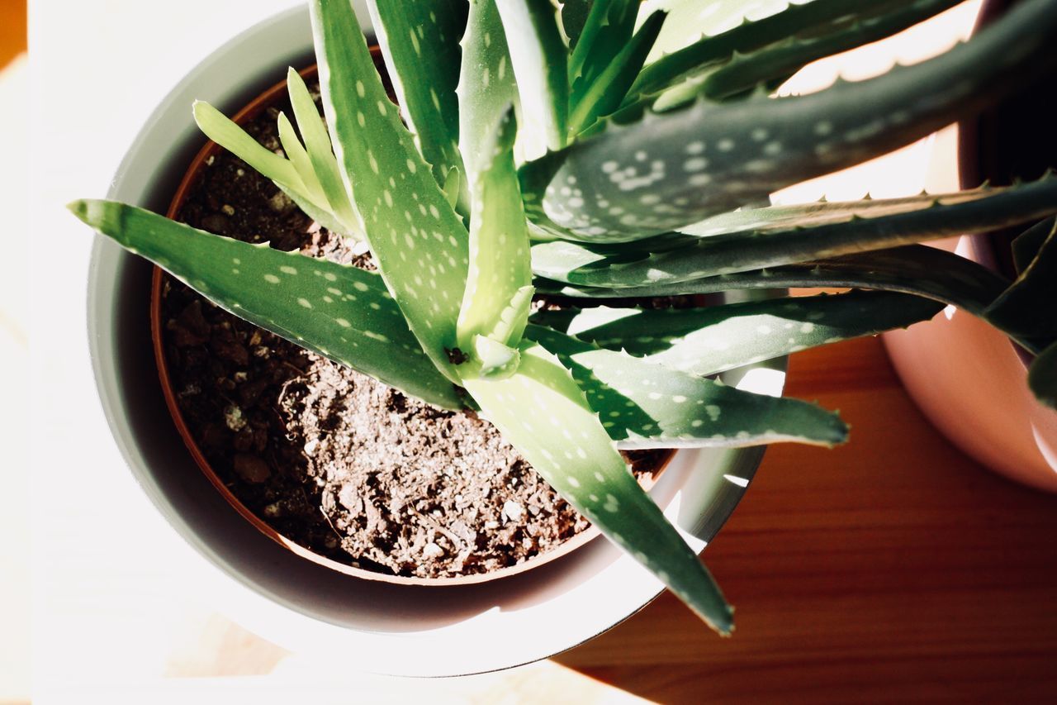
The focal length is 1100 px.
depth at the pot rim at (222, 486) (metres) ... 0.288
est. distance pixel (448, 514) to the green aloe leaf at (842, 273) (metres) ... 0.123
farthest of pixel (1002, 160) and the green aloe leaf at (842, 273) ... pixel (1002, 160)
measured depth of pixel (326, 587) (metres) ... 0.292
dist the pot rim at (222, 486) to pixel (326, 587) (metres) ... 0.038
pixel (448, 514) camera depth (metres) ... 0.295
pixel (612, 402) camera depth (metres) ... 0.247
